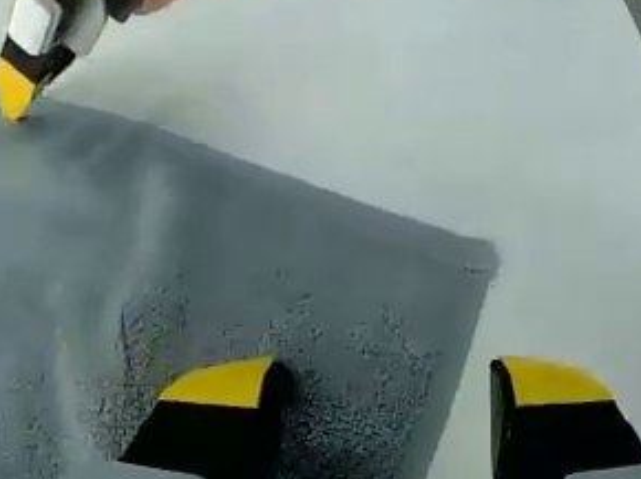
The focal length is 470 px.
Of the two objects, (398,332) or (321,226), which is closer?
(398,332)

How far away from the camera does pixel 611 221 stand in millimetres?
165

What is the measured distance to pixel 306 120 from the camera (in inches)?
8.47

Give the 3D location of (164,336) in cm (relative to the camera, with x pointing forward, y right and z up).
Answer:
(14.6, -5.1, -3.3)

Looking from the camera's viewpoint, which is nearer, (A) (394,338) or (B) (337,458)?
(B) (337,458)

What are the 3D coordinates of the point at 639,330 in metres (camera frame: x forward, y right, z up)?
(0.133, 0.107, -0.037)

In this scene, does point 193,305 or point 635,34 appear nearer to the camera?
point 193,305

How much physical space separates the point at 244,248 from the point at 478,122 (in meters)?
0.124

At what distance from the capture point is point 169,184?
0.192 metres

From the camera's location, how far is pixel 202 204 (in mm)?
184

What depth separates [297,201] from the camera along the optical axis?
182 mm

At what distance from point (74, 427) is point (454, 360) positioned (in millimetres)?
121

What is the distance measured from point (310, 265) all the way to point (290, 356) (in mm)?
35

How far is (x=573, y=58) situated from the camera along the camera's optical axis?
0.248 m

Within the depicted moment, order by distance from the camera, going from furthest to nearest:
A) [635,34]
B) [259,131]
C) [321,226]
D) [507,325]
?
[635,34], [259,131], [321,226], [507,325]

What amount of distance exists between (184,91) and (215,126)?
1.58 inches

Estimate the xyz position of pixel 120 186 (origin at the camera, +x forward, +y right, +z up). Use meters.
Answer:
(0.192, -0.088, 0.019)

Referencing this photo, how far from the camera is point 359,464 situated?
118 millimetres

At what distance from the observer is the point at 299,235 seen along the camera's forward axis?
17.2cm

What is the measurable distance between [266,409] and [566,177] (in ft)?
0.517

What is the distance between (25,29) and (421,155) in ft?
0.596

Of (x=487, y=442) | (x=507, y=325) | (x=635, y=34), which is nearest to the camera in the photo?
(x=487, y=442)

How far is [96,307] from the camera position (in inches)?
6.05
